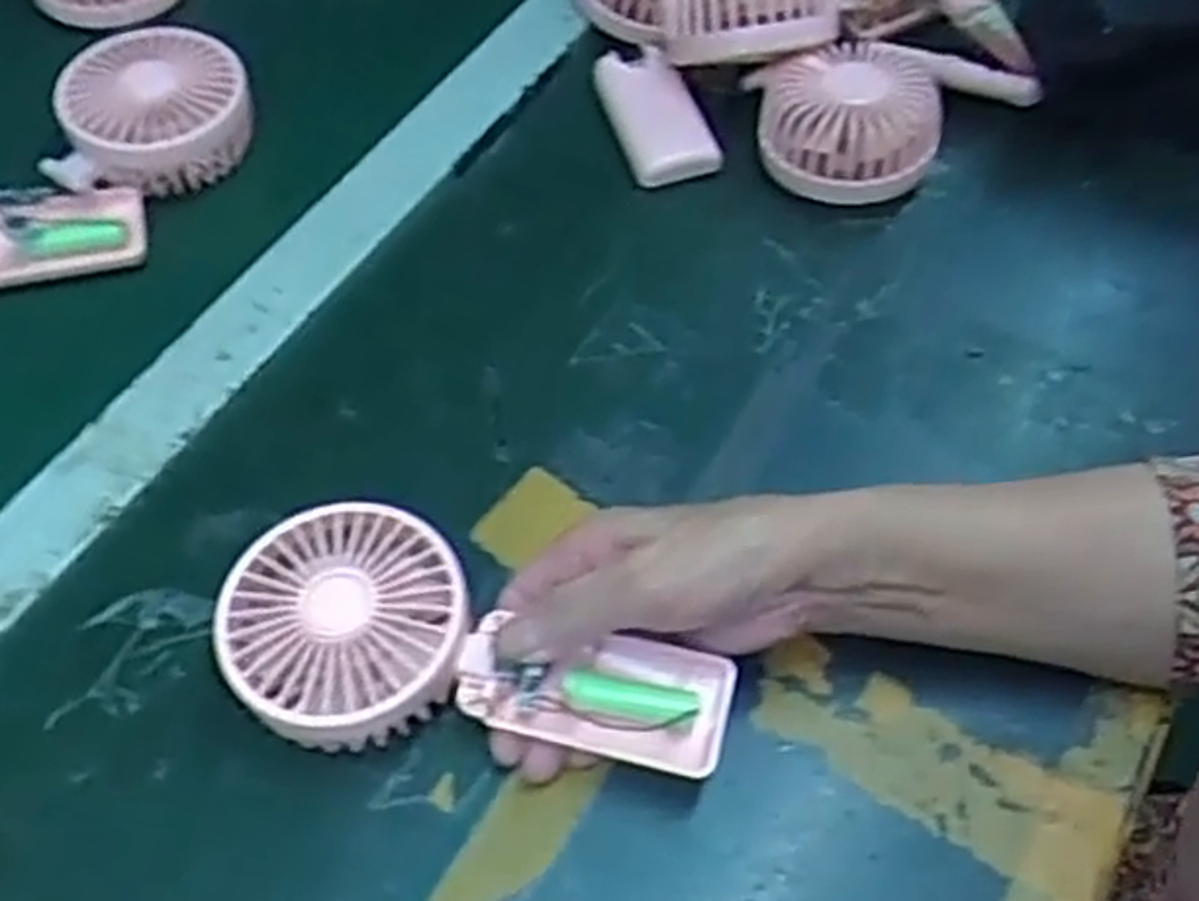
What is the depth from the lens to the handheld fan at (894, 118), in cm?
61.4
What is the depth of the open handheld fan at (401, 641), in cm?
44.9
